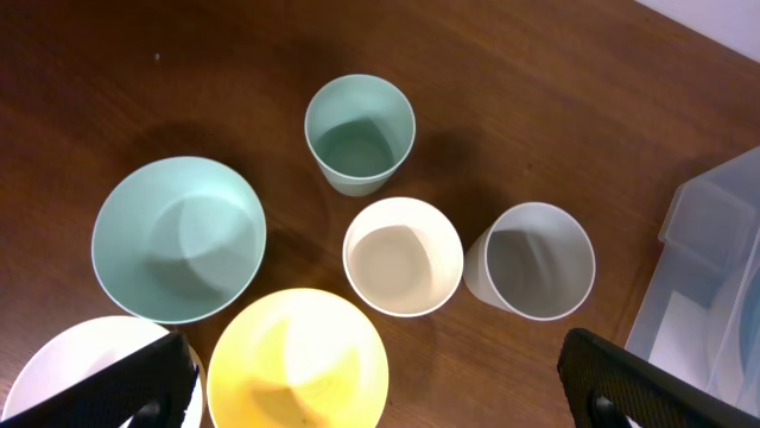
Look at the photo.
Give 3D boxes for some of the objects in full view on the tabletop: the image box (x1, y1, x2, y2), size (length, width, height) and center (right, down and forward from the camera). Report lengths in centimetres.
light green cup: [91, 157, 266, 323]; [11.9, 11.0, 4.1]; [-15.1, 1.9, 30.0] cm
light green cup: [305, 75, 416, 196]; [8.1, 7.4, 8.5]; [-1.4, -5.1, 30.7] cm

